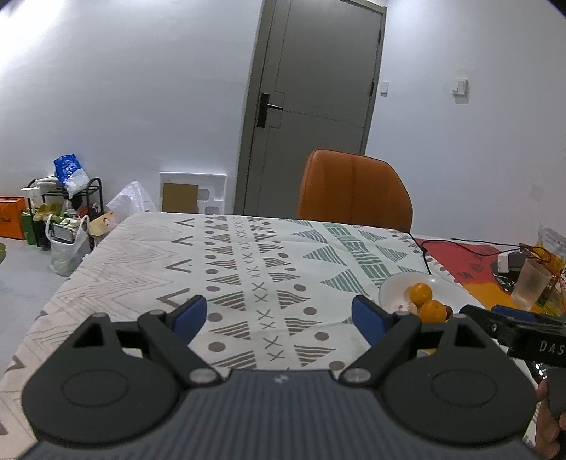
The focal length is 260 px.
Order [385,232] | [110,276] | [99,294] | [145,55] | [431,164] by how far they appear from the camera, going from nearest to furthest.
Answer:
[99,294] → [110,276] → [385,232] → [431,164] → [145,55]

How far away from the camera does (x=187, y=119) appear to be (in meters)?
1.518

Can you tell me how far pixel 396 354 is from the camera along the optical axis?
6.8 centimetres

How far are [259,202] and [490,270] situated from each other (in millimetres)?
1525

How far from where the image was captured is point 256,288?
14.12 inches

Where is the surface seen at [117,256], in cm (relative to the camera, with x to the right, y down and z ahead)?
(-27.0, 3.3, 37.7)

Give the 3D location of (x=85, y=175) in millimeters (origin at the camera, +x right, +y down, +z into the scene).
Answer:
(-1365, -425, 1431)

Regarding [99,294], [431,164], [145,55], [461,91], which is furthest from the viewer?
[145,55]

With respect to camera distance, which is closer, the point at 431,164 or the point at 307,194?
the point at 307,194

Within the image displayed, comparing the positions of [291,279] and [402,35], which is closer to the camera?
[291,279]

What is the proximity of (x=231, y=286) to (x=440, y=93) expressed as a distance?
54.04 inches

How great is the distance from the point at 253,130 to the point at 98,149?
1125 mm

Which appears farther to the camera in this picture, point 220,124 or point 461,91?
point 220,124

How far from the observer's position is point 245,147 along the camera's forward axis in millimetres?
1673

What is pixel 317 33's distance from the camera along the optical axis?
139.2 cm

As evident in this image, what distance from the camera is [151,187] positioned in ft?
5.425

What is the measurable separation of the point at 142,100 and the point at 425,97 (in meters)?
1.728

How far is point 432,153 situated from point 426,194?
0.218m

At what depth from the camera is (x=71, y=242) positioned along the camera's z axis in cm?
125.0

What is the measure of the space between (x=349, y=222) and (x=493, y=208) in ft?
2.035

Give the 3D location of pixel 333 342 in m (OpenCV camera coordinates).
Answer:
(0.064, 0.128, 0.296)

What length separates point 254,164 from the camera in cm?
173.2

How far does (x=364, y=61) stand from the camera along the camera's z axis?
152.5 cm
